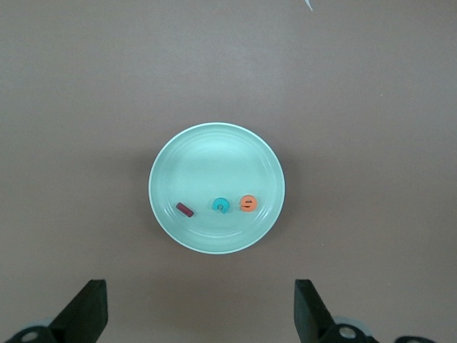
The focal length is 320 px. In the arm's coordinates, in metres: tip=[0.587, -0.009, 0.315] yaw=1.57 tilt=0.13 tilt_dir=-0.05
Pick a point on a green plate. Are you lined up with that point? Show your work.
Green plate: pixel (212, 162)
Where the gripper would land: (215, 161)
Offset right in the image ≈ -0.004 m
Offset up in the image ≈ -0.001 m
Image right, in the arm's axes = (cos(yaw), sin(yaw)) = (cos(1.57), sin(1.57)) = (0.001, 1.000)
Image up, in the arm's axes = (-sin(yaw), cos(yaw)) = (-1.000, 0.001)
Move = offset right · image right + offset up · image up = -0.004 · (0.001, 1.000) + (-0.001) · (-1.000, 0.001) = (0.001, -0.004) m
Goal = tip + move = (0.587, -0.009) + (0.001, -0.004) = (0.588, -0.013) m
Distance to move = √(0.001² + (-0.004)²) = 0.004 m
Lined up (within 0.02 m)? 0.004 < 0.02, so yes
